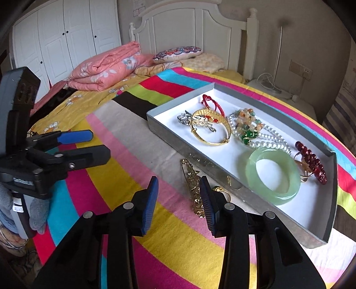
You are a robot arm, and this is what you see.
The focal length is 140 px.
Input: From where this photo was taken, how far away is the gold ornament at (191, 178)?
1) 15 cm 2) 23 cm 3) 10 cm
Output: 1
Input: I wonder if point (134, 224) is further away from the camera than point (175, 139).
1) Yes 2) No
Output: 2
Input: Find the depth of the pink quilt at (107, 66).
1) 37 cm 2) 76 cm 3) 310 cm 4) 153 cm
Output: 2
Input: Which is the far one, the grey tray at (169, 137) or point (163, 36)?
1) the grey tray at (169, 137) 2) point (163, 36)
Output: 2
